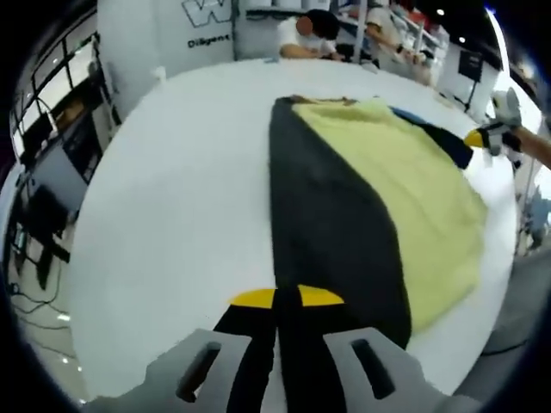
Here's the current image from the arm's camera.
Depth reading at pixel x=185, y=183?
around 0.186 metres
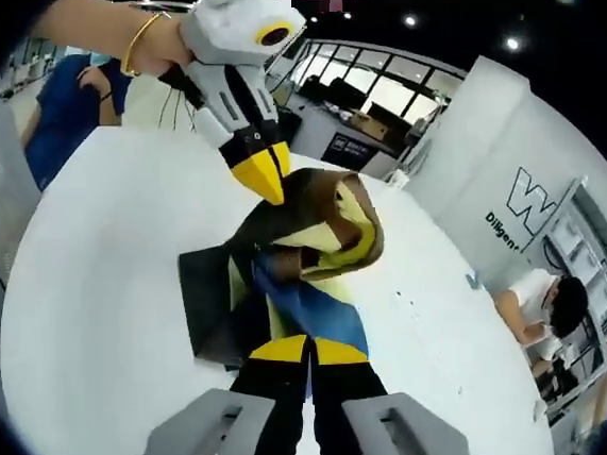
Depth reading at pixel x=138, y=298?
around 0.168 metres
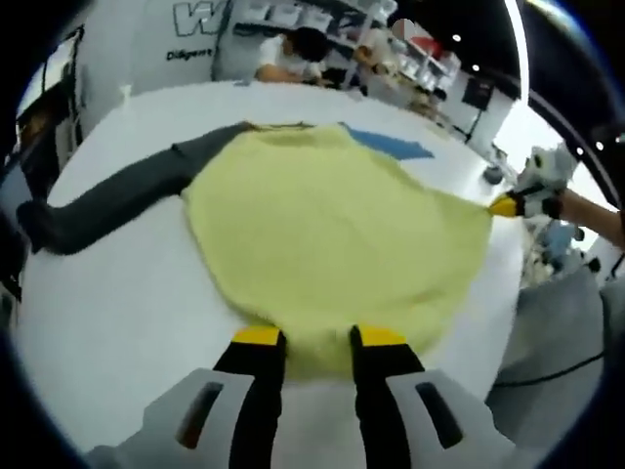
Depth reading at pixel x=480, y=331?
around 0.163 metres
